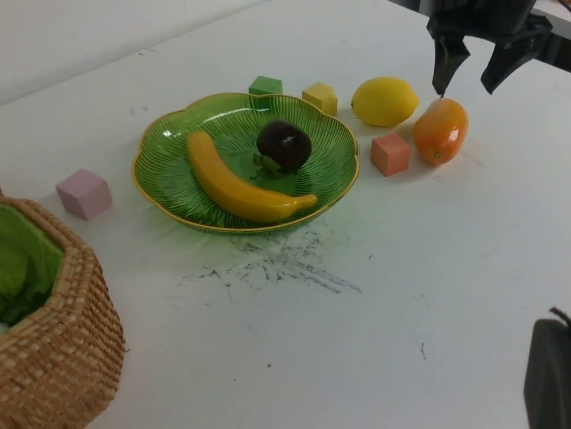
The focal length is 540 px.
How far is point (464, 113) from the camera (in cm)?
65.0
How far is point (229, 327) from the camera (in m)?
0.482
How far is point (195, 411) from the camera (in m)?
0.429
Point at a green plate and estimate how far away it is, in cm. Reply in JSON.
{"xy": [231, 115], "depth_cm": 66.0}
